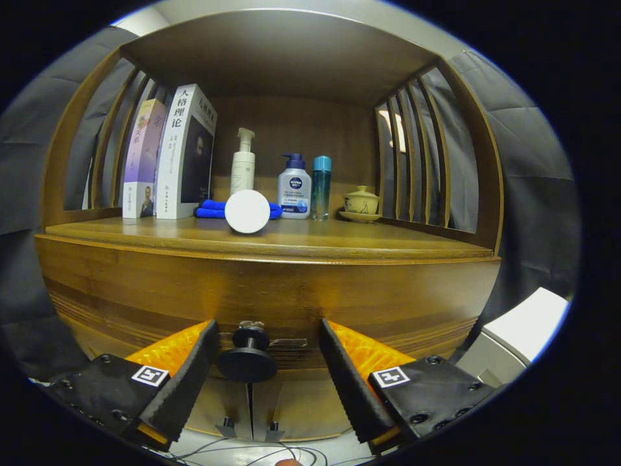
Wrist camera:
distance from the knob at x=247, y=357 to the drawer at x=270, y=305 is roughly 2 inches
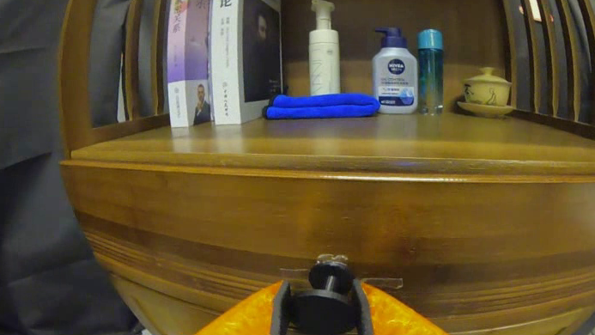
distance from the drawer at x=363, y=257 to the thin teal bottle at x=430, y=70 is roughly 13 inches
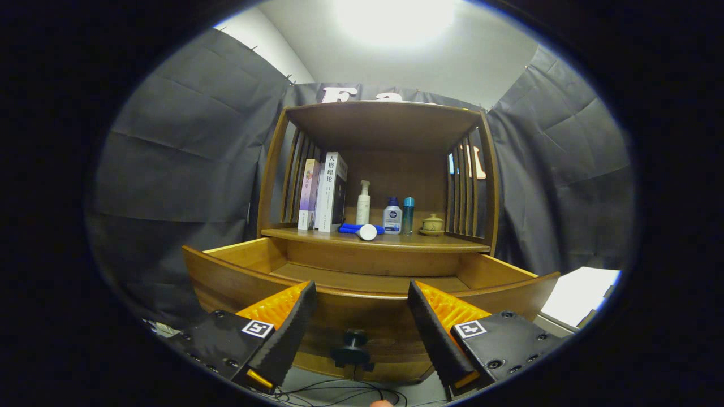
distance from the slim teal bottle at x=408, y=215 to the drawer at x=362, y=282 is roughly 12 inches
